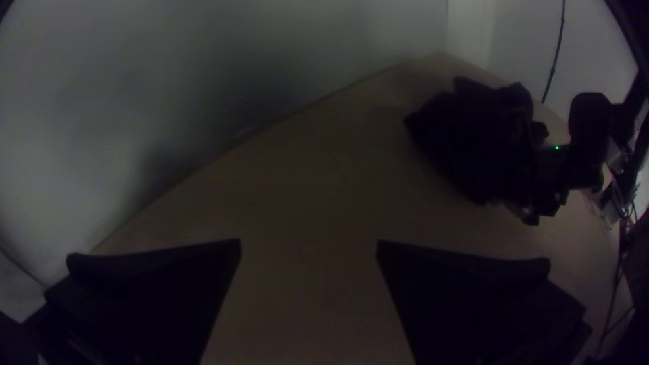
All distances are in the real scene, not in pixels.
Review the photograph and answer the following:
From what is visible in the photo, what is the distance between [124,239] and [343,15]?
0.702m

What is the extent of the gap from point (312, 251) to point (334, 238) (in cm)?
3.1

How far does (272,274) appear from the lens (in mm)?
257

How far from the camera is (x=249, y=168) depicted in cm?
36.9

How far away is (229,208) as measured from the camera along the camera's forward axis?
326mm

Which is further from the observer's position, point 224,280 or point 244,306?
point 244,306

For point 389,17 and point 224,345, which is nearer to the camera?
point 224,345

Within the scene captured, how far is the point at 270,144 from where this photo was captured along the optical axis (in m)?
0.398

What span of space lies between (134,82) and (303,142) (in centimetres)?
34.5

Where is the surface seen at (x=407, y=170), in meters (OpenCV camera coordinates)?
(0.145, -0.024, 0.319)

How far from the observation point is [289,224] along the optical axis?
0.295 metres

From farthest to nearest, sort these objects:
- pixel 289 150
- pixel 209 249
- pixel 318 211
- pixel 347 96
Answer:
pixel 347 96 → pixel 289 150 → pixel 318 211 → pixel 209 249

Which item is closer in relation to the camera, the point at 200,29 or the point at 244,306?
the point at 244,306

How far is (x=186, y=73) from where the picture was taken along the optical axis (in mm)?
370

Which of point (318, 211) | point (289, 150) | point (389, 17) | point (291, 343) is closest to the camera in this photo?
point (291, 343)

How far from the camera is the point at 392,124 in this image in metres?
0.386

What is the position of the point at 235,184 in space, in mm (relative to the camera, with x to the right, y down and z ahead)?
(-113, -3, 353)

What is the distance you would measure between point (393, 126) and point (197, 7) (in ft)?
1.401

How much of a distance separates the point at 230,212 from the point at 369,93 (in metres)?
0.365

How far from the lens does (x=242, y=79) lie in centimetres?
45.3

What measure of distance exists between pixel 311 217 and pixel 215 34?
1.269 feet

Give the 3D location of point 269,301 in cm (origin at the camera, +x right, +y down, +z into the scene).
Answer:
(-4.3, 12.8, 23.7)

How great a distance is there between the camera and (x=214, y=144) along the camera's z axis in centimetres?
50.4
